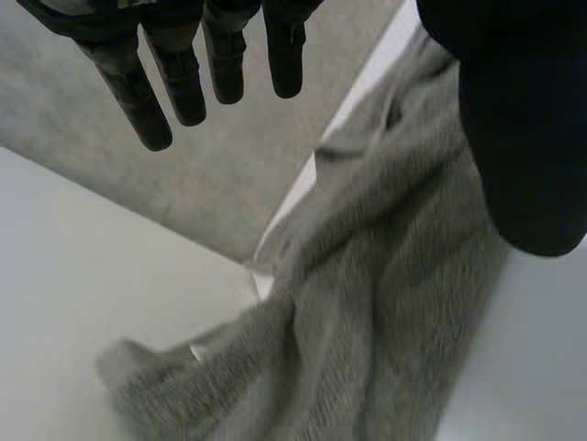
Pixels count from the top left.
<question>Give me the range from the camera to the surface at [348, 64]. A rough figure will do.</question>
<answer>50 cm.</answer>
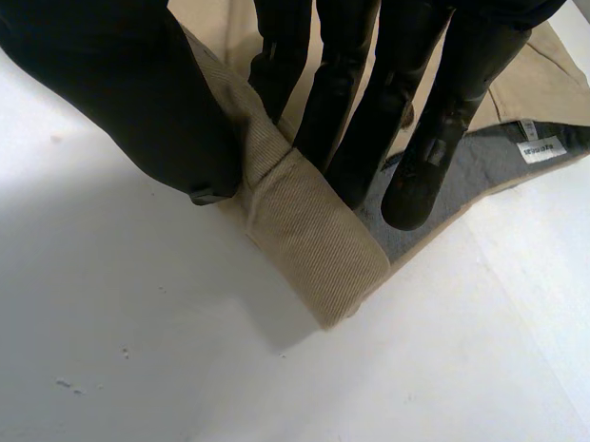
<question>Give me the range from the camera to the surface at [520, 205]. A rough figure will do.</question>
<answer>25 cm.</answer>
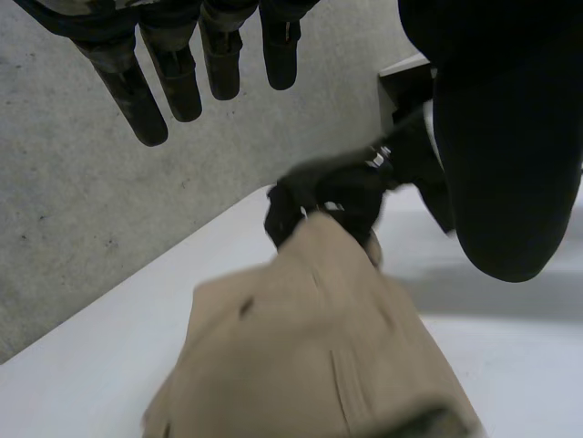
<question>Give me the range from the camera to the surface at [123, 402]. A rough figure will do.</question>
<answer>36 cm.</answer>
